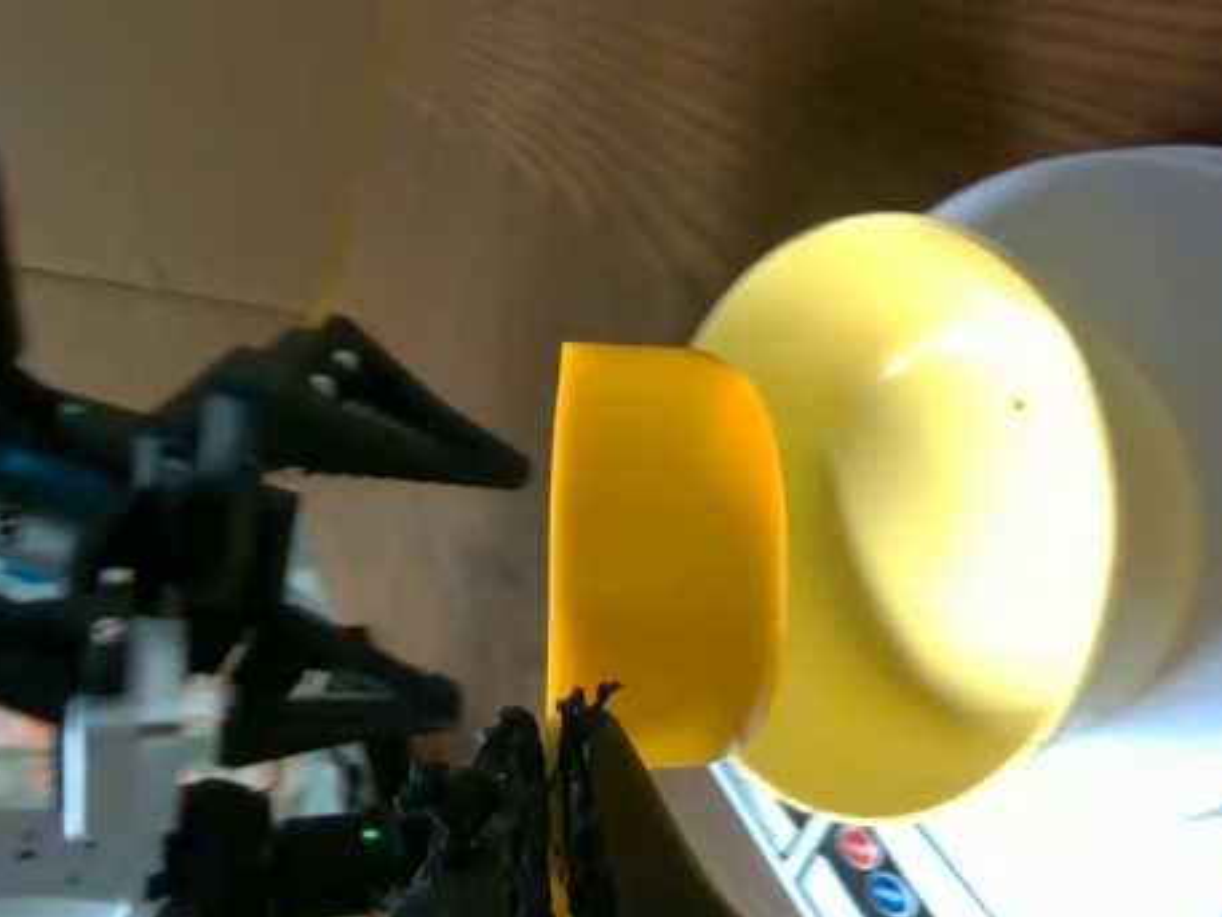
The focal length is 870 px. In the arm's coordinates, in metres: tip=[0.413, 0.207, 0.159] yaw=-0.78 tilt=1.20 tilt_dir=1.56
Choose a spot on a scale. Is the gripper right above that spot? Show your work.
Scale: at (1132, 851)
Where the gripper would land: (1171, 779)
Error right in the image ≈ -0.016 m
Error up in the image ≈ -0.015 m
Image right, in the arm's axes = (cos(yaw), sin(yaw)) = (cos(-0.78), sin(-0.78)) = (0.711, -0.703)
Image up, in the arm's axes = (-sin(yaw), cos(yaw)) = (0.703, 0.711)
Move = error right × image right + error up × image up = -0.016 × (0.711, -0.703) + (-0.015) × (0.703, 0.711) = (-0.022, 0.001) m
New position = tip + move = (0.413, 0.207) + (-0.022, 0.001) = (0.391, 0.208) m
Length of the move = √((-0.022)² + 0.001²) = 0.022 m
Lined up (within 0.02 m)? 0.022 ≥ 0.02, so no
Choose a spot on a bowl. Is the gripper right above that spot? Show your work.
Bowl: at (990, 479)
Where the gripper would land: (1171, 779)
Error right in the image ≈ -0.017 m
Error up in the image ≈ 0.060 m
Image right, in the arm's axes = (cos(yaw), sin(yaw)) = (cos(-0.78), sin(-0.78)) = (0.711, -0.703)
Image up, in the arm's axes = (-sin(yaw), cos(yaw)) = (0.703, 0.711)
Move = error right × image right + error up × image up = -0.017 × (0.711, -0.703) + 0.060 × (0.703, 0.711) = (0.030, 0.055) m
New position = tip + move = (0.413, 0.207) + (0.030, 0.055) = (0.443, 0.262) m
Length of the move = √(0.030² + 0.055²) = 0.063 m
Lined up (within 0.02 m)? 0.063 ≥ 0.02, so no
